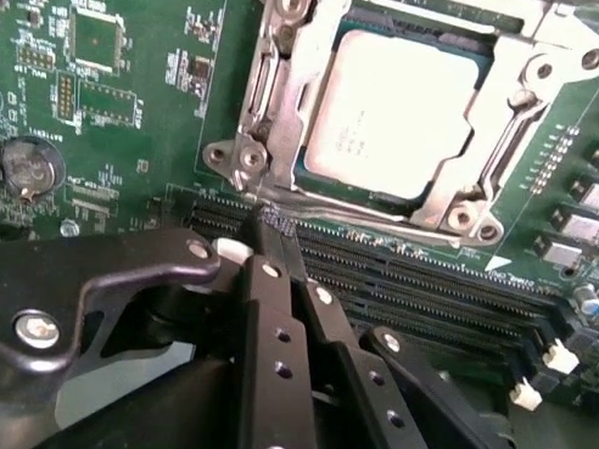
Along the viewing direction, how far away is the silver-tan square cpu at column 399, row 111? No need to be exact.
Depth: 14 cm.
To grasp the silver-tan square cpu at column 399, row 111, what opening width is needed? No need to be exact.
4 cm, roughly.
